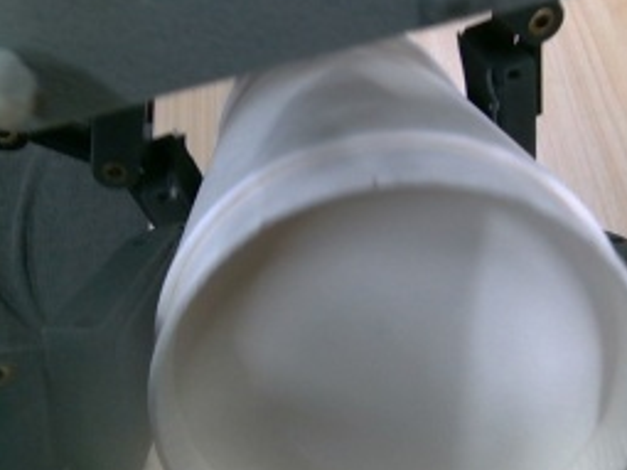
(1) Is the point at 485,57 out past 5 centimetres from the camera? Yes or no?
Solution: yes
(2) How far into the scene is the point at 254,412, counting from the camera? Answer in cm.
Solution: 7.3 centimetres
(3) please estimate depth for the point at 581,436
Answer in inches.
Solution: 2.9 inches
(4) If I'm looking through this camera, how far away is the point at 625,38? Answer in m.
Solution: 0.252 metres
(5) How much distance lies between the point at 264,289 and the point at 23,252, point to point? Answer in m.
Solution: 0.333 metres
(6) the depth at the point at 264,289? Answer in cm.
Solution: 6.6 centimetres
